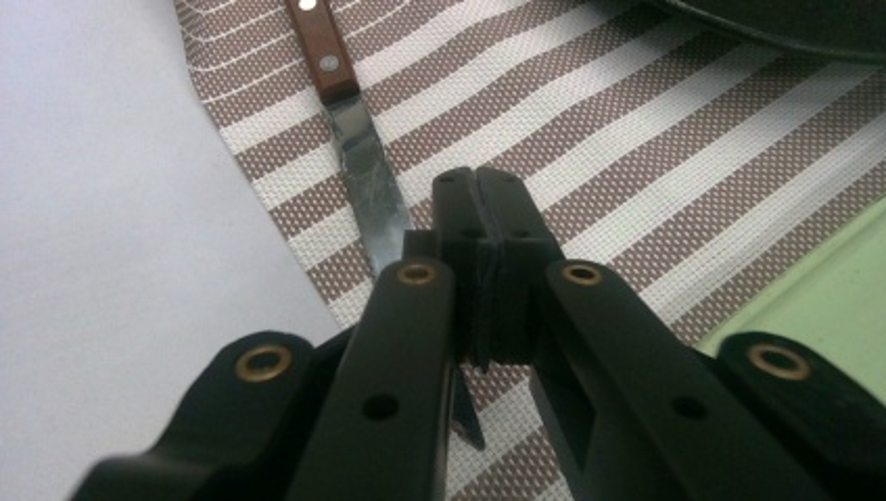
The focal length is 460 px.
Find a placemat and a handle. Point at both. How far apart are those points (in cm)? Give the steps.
Placemat: pixel (690, 140), depth ≈ 14.1 cm
Handle: pixel (320, 42), depth ≈ 14.6 cm
Offset across the image ≈ 12.1 cm
Depth offset = 14.6 − 14.1 = 0.5 cm
Total distance = √(offset across the image² + depth offset²) = √(12.1² + 0.5²) = 12.1 cm
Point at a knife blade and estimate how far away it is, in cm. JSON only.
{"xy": [379, 209], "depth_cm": 12.8}
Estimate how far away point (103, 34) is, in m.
0.158
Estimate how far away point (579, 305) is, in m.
0.071
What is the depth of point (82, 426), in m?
0.111
